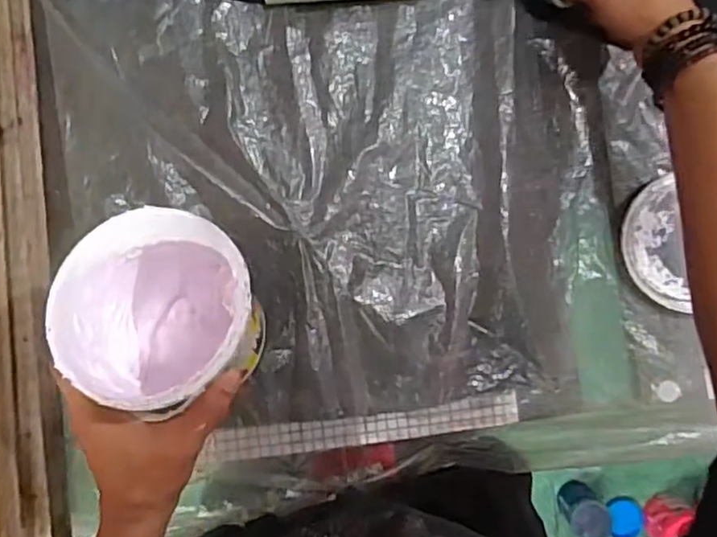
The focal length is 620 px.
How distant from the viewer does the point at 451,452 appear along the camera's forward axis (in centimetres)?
60.8

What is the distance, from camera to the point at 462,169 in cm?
57.0

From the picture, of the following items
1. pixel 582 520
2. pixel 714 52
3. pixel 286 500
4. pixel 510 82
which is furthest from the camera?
pixel 582 520

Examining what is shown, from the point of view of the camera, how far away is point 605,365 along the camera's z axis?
23.40 inches

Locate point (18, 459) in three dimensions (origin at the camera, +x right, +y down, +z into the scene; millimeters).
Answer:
(-286, 158, 540)

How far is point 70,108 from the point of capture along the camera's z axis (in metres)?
0.557

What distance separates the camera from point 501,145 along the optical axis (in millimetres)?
562

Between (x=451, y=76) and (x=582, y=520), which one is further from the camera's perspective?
(x=582, y=520)

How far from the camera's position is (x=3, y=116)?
51.3cm

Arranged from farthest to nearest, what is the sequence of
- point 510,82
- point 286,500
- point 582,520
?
1. point 582,520
2. point 286,500
3. point 510,82

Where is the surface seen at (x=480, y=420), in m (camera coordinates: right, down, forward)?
(0.114, 0.140, 0.600)

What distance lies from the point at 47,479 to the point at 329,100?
0.417 metres

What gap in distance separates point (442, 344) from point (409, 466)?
130mm

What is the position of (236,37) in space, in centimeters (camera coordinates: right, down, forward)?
(-11.3, -21.5, 55.1)

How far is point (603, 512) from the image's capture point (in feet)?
4.591

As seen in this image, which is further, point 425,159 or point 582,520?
point 582,520

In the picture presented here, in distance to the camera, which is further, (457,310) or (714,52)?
(457,310)

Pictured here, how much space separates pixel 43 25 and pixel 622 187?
0.564m

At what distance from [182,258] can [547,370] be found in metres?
0.344

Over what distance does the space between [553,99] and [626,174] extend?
0.099 meters

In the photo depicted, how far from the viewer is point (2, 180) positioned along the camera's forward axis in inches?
20.21

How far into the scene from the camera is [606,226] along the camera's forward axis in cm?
58.9

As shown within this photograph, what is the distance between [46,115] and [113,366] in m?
0.267
